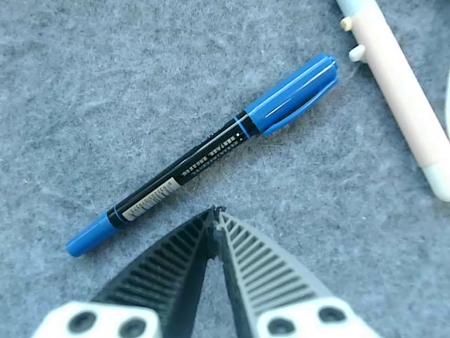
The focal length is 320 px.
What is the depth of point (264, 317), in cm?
7.3
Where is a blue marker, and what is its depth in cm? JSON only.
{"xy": [211, 151], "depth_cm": 13.3}
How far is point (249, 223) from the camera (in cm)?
13.6
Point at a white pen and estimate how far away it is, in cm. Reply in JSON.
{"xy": [401, 84], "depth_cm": 12.6}
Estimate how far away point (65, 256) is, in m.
0.150
